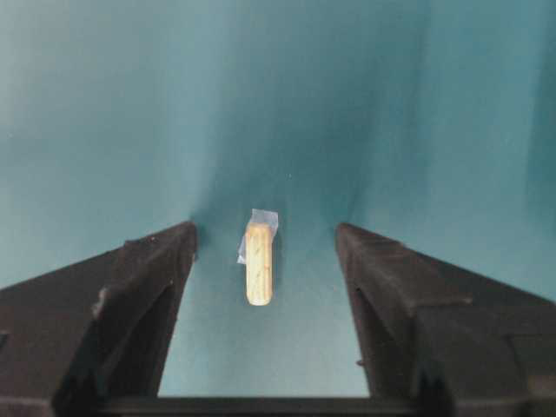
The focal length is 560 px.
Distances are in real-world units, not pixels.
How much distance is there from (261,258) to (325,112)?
0.163 ft

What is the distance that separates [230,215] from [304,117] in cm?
3.9

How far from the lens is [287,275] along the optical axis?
0.18 metres

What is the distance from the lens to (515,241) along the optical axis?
185 millimetres

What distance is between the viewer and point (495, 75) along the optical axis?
0.570 feet

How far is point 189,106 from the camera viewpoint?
0.17 meters

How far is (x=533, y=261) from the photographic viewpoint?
18.6cm

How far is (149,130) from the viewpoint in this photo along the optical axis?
0.569 ft

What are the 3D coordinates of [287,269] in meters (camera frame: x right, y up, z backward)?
(0.004, -0.017, -0.184)

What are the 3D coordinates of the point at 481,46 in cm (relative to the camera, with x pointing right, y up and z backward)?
(6.3, 5.2, -17.2)

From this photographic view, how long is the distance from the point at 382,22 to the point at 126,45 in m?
0.08

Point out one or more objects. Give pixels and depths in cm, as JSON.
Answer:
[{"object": "blue tape square", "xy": [263, 220], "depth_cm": 18.0}, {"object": "rod", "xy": [258, 263], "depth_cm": 17.8}]

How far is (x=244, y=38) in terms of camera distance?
0.17 m

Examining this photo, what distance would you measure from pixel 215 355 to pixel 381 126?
9.3 centimetres

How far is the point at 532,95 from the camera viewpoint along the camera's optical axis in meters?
0.17
